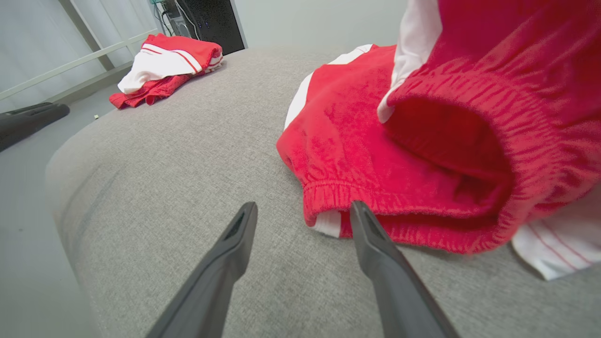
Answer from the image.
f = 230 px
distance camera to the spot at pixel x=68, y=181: 10.3 in
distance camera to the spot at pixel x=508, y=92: 3.3 in
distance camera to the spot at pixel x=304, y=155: 5.6 in
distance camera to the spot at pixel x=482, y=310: 3.6 in
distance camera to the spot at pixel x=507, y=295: 3.6 in
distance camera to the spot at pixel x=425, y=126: 4.9 in
